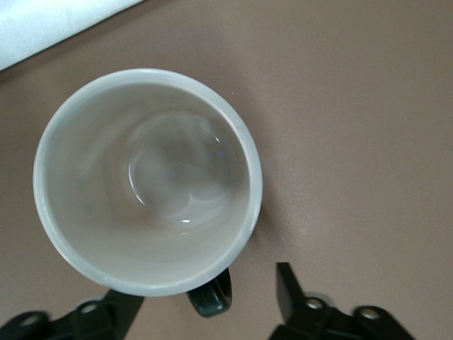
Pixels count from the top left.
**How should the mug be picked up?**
Grip it gently by the rim or the handle and keep it level so it doesn't knock or tip over.

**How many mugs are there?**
Just one

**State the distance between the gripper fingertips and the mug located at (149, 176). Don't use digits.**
seventy-nine millimetres

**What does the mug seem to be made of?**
Glazed ceramic

